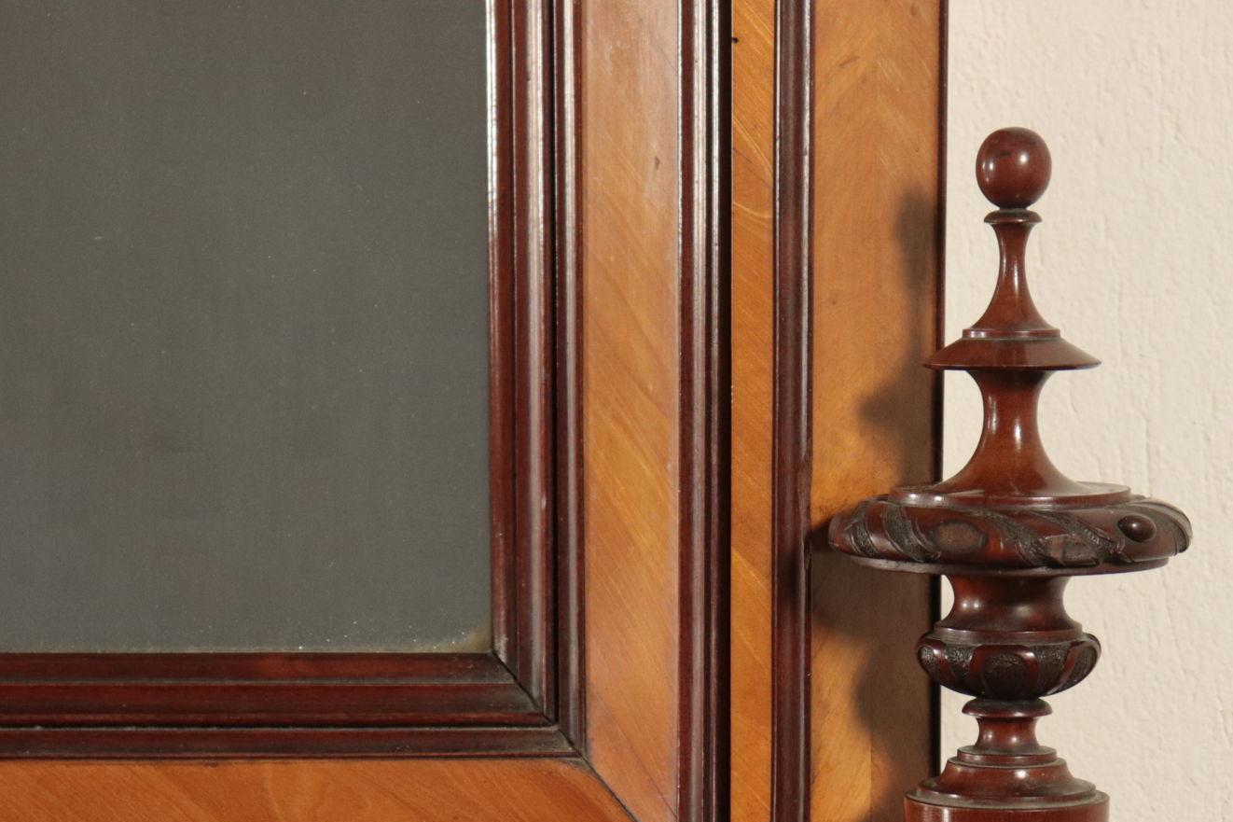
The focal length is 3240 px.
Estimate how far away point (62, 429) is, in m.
0.966
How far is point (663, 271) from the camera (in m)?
0.955
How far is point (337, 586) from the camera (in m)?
0.970
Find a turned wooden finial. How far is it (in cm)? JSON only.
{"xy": [1009, 577], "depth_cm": 91.3}
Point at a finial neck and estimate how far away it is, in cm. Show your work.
Position in the image: (1012, 283)
Edge pixels: (1012, 337), (1013, 210)
Span in pixels = sqrt((1013 - 1012)^2 + (337 - 210)^2) = 127 px
Real span: about 3.7 cm
Depth = focal length * real span / span in pixels = 3240 * 3.7 / 127 = 94.4 cm
